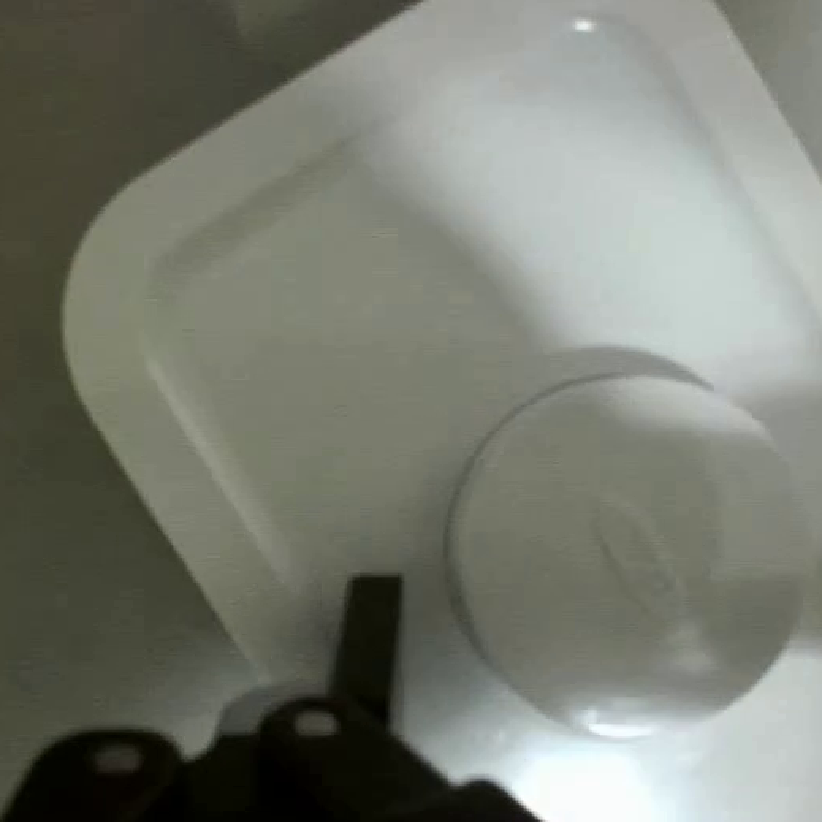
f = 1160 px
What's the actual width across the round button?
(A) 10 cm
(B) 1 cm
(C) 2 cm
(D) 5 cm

D

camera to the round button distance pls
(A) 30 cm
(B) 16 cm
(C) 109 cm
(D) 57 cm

B

